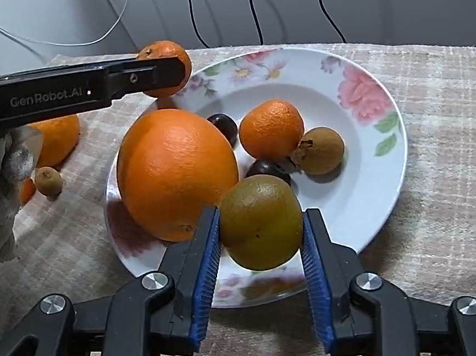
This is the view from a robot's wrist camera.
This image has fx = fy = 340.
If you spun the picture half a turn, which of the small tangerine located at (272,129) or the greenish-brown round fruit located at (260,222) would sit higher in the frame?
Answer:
the greenish-brown round fruit
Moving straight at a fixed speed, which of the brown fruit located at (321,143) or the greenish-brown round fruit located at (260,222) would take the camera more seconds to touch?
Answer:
the brown fruit
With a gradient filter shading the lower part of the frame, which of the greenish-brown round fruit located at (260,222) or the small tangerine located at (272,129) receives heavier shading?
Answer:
the greenish-brown round fruit
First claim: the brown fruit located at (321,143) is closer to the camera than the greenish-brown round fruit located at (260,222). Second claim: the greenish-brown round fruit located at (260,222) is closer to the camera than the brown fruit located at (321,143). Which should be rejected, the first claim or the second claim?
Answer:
the first claim
